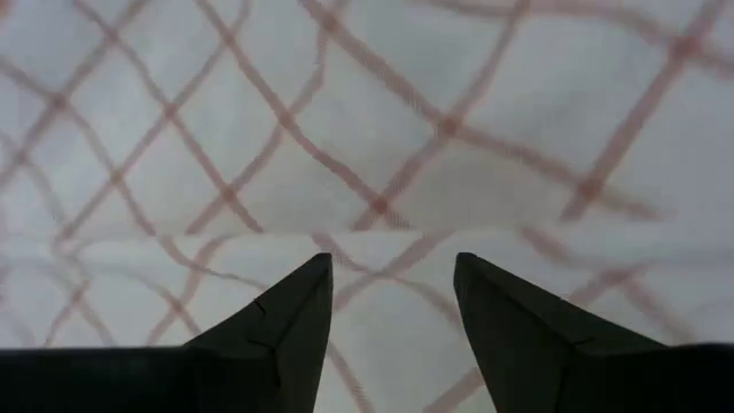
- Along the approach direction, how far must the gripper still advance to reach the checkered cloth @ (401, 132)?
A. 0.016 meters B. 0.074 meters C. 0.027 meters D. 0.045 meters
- B
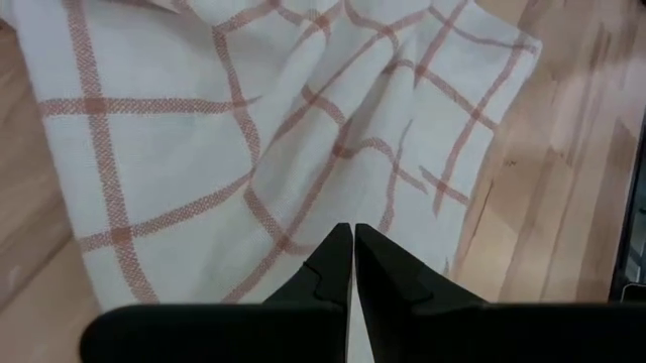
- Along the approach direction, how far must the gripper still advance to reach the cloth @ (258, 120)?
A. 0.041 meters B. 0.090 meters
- B
